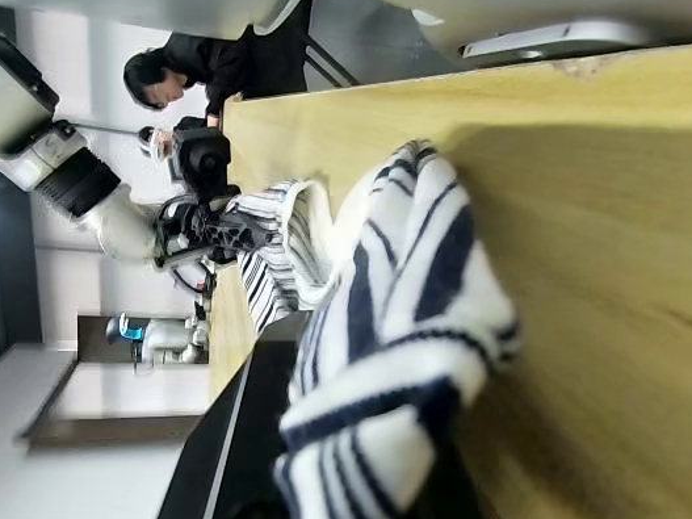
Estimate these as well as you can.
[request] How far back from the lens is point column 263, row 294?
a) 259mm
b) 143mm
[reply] a)
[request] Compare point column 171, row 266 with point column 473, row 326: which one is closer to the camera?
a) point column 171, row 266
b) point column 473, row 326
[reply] b)
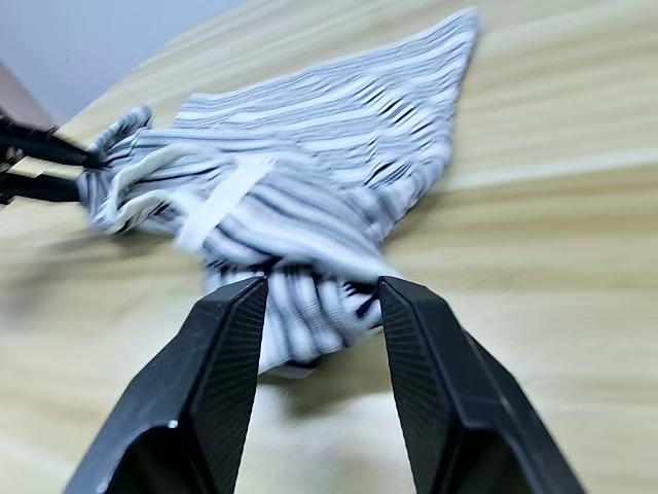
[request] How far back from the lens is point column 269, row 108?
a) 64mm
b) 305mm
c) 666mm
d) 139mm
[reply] b)
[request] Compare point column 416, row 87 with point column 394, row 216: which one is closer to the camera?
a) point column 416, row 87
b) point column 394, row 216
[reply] b)
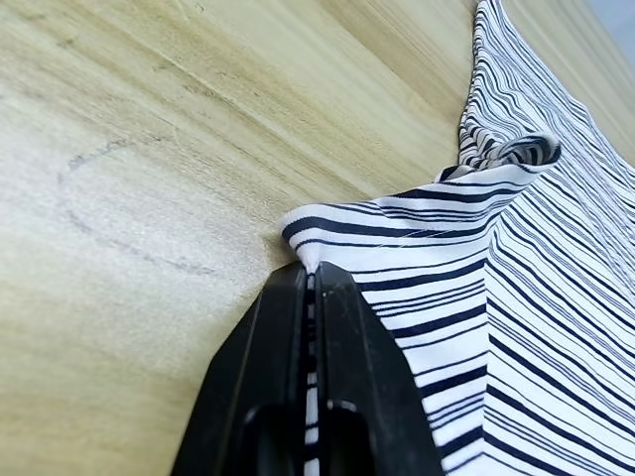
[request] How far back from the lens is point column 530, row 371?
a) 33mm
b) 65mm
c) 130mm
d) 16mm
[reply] c)
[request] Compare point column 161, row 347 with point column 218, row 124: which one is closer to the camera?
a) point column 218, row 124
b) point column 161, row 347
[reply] b)
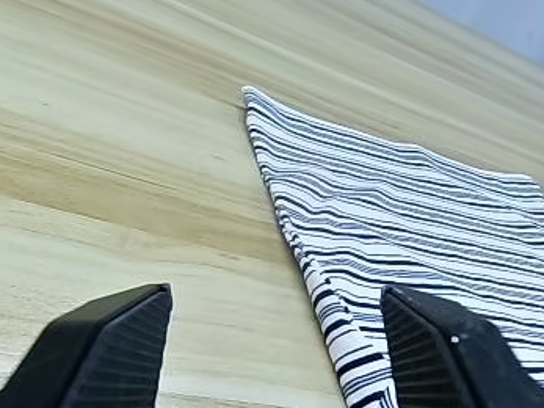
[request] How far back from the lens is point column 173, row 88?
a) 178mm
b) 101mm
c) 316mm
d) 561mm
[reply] c)
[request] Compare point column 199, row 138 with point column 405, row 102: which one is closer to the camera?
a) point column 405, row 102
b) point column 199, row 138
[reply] b)
